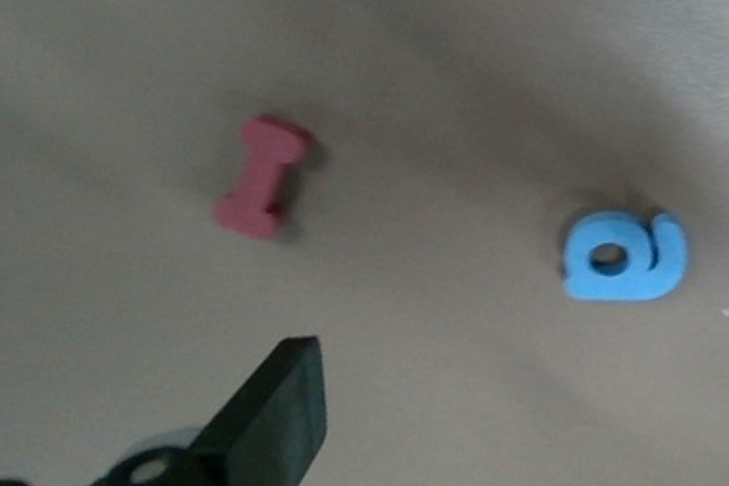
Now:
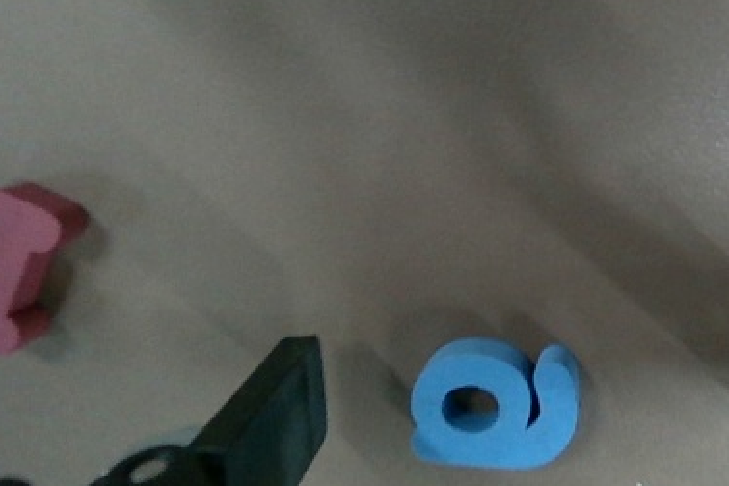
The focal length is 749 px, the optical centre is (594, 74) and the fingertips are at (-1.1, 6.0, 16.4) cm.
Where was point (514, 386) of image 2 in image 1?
[639, 241]
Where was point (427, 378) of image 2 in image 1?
[575, 239]
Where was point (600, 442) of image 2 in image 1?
[702, 279]
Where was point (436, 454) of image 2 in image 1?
[585, 292]
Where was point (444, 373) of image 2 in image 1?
[588, 235]
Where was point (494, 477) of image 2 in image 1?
[627, 306]
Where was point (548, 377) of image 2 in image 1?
[664, 233]
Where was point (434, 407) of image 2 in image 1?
[583, 259]
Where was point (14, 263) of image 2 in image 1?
[268, 171]
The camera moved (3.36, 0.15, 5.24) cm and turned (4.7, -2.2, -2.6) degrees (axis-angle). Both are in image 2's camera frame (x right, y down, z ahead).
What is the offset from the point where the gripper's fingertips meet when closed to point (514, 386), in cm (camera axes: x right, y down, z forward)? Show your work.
Match in image 1: (639, 241)
Lens distortion: small
With the camera's turn undone = (639, 241) rotated by (-4.7, 2.2, 2.6) degrees = (660, 310)
Disparity in x = 660 - 514 = 146 px
Pixels from centre = 660 - 594 = 66 px
Depth = (focal length × move right - pixels from centre × move ahead) / disparity = (749 × 3.36 - 66 × 5.24) / 146 = (2516.64 - 345.84) / 146 = 2170.8 / 146 = 14.9 cm
Right of the camera = (x - centre x) × depth / focal length = (514 - 594) × 14.9 / 749 = -1.6 cm
Down from the camera = (y - centre y) × depth / focal length = (386 - 74) × 14.9 / 749 = 6.2 cm
Offset = (right, down, depth) - fingertips = (-1.6, 6.2, 14.9) - (-1.1, 6.0, 16.4) = (-0.5, 0.2, -1.5) cm
If I closed now, would that point be between the fingertips? yes
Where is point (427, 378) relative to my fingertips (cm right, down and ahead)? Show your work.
Match in image 1: (575, 239)
Lens distortion: small
With the camera's turn undone = (575, 239) rotated by (-4.7, 2.2, 2.6) degrees = (595, 304)
Disparity in x = 595 - 427 = 168 px
Pixels from centre = 595 - 594 = 1 px
Depth = (focal length × move right - pixels from centre × move ahead) / disparity = (749 × 3.36 - 1 × 5.24) / 168 = (2516.64 - 5.24) / 168 = 2511.4 / 168 = 14.9 cm
Right of the camera = (x - centre x) × depth / focal length = (427 - 594) × 14.9 / 749 = -3.3 cm
Down from the camera = (y - centre y) × depth / focal length = (378 - 74) × 14.9 / 749 = 6.0 cm
Offset = (right, down, depth) - fingertips = (-3.3, 6.0, 14.9) - (-1.1, 6.0, 16.4) = (-2.2, 0.0, -1.5) cm
If I closed now, would that point be between the fingertips? maybe
